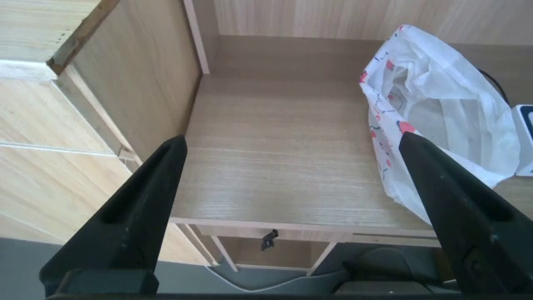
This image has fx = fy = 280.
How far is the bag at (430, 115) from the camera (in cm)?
50.9
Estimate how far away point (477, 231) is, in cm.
8.0
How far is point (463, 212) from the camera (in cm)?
8.6
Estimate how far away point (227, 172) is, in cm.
47.0
